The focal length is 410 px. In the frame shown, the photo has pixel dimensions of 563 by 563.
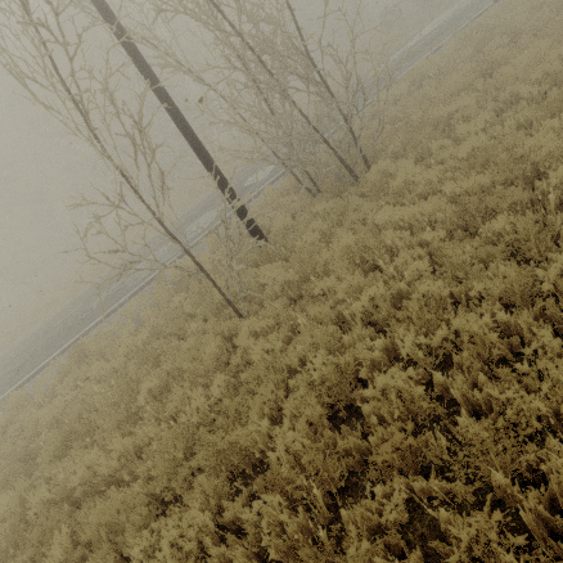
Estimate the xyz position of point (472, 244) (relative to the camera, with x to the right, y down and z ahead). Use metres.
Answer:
(2.75, -0.55, 6.39)

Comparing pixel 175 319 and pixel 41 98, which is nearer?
pixel 175 319

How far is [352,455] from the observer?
480cm

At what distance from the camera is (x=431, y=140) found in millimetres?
9917

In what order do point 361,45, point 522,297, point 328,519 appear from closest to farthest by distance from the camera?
point 328,519 → point 522,297 → point 361,45

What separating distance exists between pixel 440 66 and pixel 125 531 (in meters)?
17.6

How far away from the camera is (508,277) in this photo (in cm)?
523

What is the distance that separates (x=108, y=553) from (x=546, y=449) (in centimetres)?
522

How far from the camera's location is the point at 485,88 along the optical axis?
11.1 m

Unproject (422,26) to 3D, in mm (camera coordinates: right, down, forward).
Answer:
(9097, -16838, 27682)

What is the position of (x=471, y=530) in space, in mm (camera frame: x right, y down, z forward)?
(1344, 1792, 3229)

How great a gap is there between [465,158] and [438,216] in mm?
1984

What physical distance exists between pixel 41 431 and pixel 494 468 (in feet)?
29.8

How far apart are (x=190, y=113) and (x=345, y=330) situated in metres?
29.6

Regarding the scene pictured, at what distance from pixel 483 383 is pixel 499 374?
0.23 m

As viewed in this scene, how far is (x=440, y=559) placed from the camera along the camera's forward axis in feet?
11.9

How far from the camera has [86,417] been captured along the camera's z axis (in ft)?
28.4

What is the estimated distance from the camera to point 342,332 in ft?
22.2

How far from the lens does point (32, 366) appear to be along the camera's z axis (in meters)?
13.9

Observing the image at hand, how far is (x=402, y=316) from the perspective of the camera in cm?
552

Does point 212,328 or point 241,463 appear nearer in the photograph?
point 241,463

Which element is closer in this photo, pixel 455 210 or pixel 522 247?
pixel 522 247

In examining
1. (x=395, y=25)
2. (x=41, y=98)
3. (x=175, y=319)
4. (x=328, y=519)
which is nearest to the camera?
(x=328, y=519)
